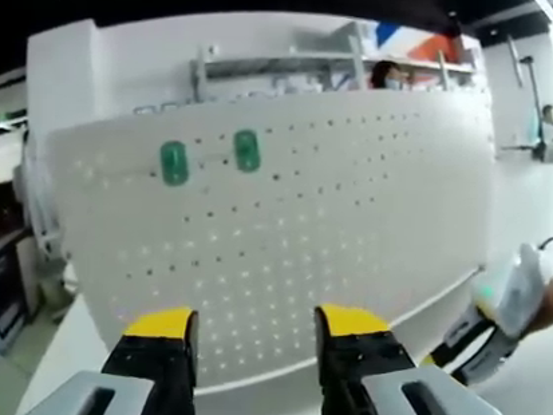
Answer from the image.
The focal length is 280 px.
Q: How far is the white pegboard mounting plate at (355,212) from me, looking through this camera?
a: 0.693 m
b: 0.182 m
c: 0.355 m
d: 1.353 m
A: c
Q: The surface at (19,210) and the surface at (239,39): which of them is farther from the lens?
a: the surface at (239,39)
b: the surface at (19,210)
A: a
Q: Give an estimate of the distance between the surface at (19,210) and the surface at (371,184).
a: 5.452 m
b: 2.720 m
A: b
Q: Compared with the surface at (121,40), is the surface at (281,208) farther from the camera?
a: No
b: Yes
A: a
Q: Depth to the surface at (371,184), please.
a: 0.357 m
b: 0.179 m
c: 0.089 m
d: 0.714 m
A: a
